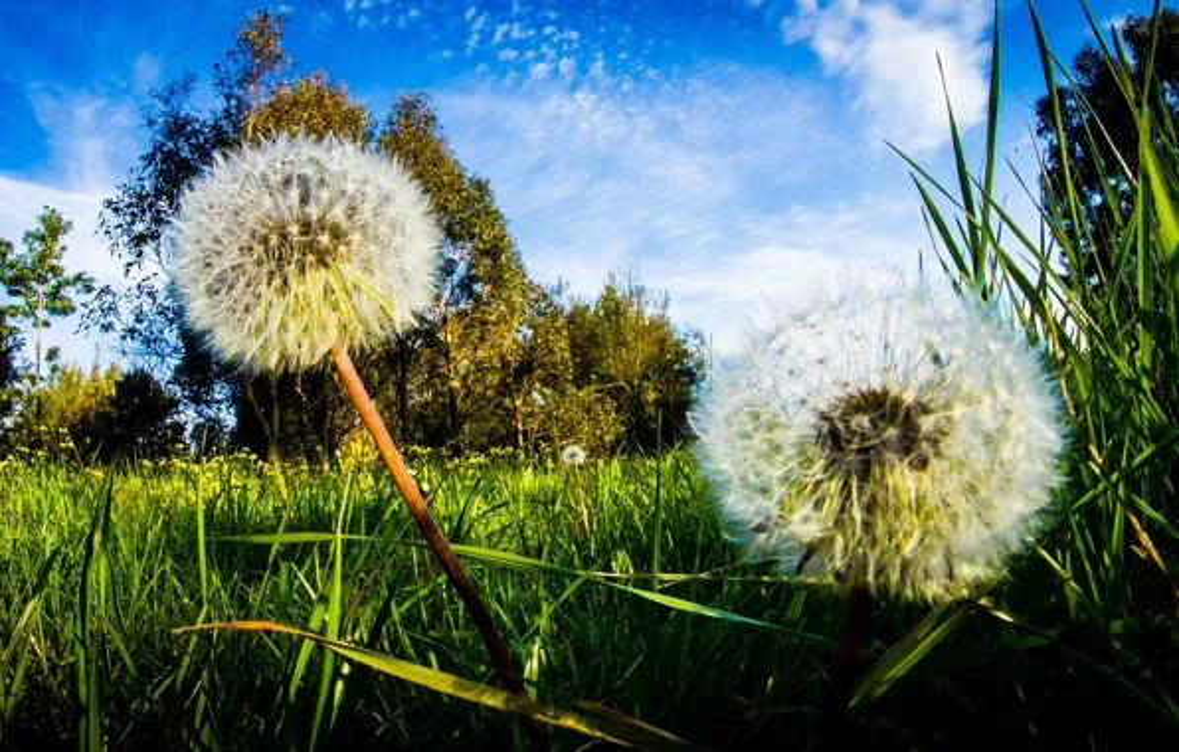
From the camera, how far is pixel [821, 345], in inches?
5.0 in
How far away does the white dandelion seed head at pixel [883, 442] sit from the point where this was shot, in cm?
12.5 cm
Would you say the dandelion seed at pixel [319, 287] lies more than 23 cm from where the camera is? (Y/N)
N
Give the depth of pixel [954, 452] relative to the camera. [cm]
12.5 cm
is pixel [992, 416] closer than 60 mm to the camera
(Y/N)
N
